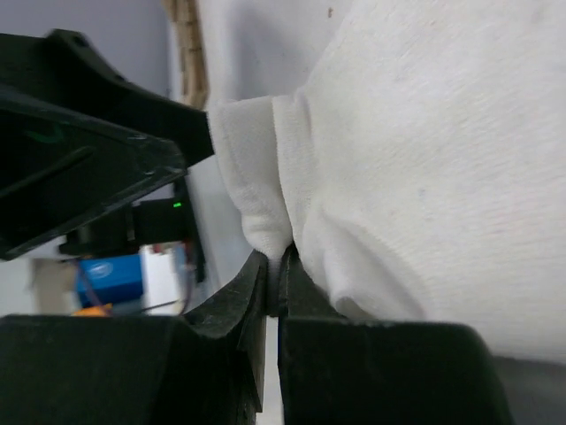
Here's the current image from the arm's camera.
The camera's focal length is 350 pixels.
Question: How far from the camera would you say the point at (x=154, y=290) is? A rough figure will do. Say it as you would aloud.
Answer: Two hundred forty-six centimetres

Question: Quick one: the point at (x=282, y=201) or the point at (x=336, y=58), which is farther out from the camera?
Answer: The point at (x=282, y=201)

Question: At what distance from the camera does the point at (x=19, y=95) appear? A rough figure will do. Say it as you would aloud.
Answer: Thirteen centimetres

